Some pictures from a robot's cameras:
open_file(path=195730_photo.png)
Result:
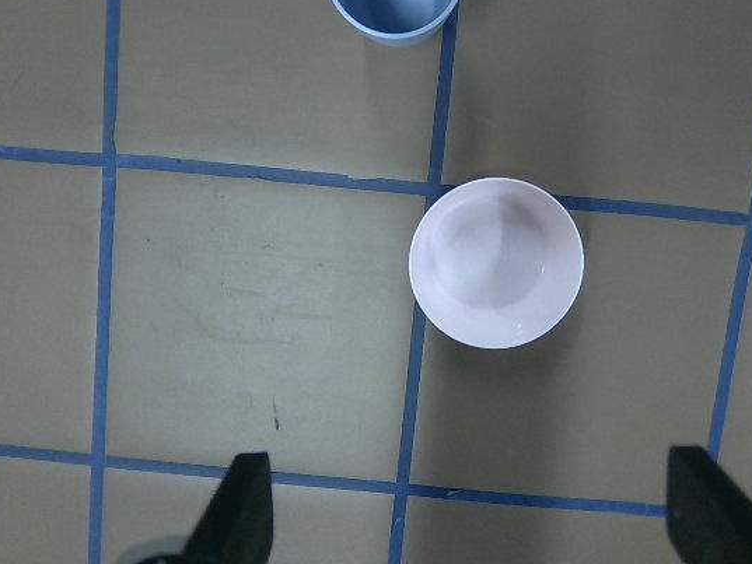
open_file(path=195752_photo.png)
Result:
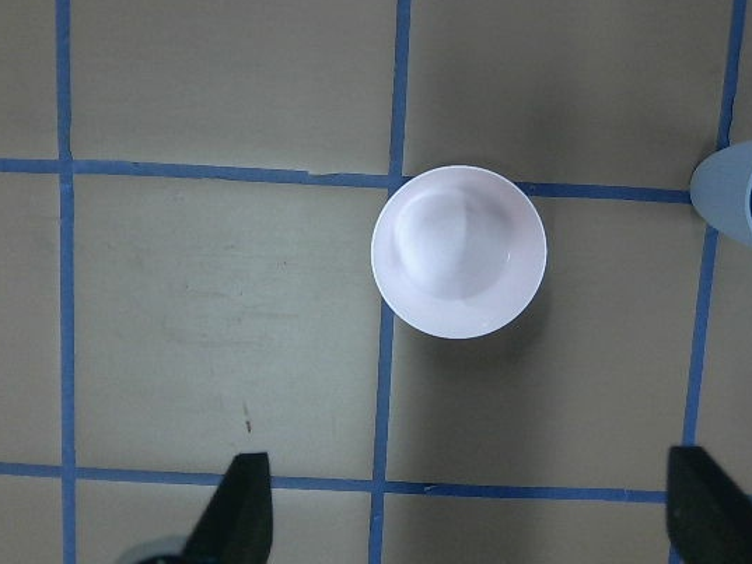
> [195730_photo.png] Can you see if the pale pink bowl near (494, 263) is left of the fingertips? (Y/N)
N.
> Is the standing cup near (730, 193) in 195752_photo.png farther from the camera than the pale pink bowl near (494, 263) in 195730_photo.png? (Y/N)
N.
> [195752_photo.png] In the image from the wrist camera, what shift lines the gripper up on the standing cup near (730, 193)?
18.6 centimetres to the right and 5.4 centimetres up.
